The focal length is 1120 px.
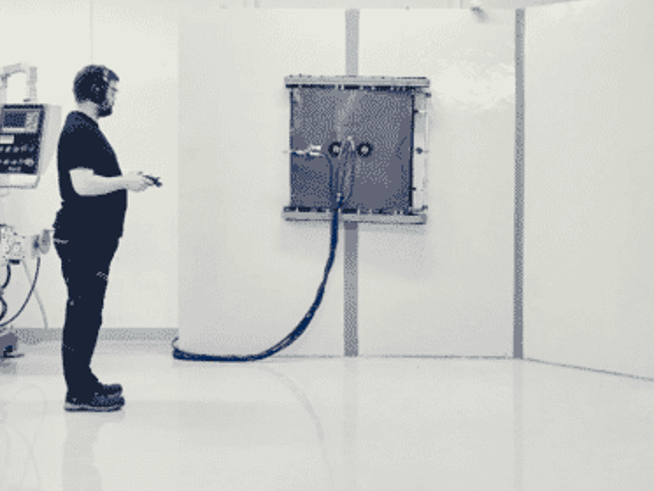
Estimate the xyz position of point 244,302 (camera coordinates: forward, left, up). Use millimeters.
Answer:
(6810, 504, -348)

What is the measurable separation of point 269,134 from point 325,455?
2.98 metres

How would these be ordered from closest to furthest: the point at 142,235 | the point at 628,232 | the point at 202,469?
the point at 202,469, the point at 628,232, the point at 142,235

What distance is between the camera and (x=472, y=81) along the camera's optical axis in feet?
22.6

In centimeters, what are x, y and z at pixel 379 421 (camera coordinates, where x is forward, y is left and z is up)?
(491, -23, -77)

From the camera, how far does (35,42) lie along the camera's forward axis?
7599 mm

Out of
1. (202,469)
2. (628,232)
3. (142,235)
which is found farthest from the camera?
(142,235)

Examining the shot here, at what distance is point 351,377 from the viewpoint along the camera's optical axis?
242 inches

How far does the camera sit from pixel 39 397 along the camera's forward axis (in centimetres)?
539

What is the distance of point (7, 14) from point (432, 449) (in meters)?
4.79

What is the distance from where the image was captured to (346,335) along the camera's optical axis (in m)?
6.90

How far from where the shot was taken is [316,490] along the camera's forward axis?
12.2 feet

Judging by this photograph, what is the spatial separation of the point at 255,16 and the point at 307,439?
317cm

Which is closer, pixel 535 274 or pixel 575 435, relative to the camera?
pixel 575 435

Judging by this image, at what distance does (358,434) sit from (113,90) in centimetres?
185

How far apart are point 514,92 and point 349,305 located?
1.63 meters

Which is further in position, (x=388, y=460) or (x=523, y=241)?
(x=523, y=241)

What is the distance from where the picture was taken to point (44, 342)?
7.58 m

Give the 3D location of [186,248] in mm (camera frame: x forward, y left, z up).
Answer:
(6801, 858, -16)

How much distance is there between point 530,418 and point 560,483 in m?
1.18

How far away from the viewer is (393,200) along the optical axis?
6.80 m

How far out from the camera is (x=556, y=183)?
262 inches

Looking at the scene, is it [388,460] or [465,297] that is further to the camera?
[465,297]
